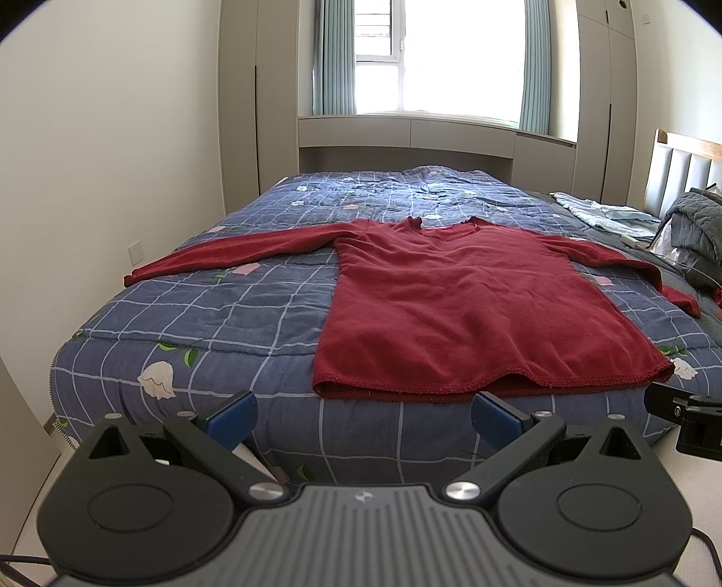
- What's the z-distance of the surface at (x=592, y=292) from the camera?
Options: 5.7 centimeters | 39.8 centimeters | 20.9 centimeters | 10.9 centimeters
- 39.8 centimeters
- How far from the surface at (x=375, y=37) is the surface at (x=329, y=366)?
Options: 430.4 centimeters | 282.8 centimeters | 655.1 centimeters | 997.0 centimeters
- 282.8 centimeters
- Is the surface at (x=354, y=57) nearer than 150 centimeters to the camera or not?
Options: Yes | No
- No
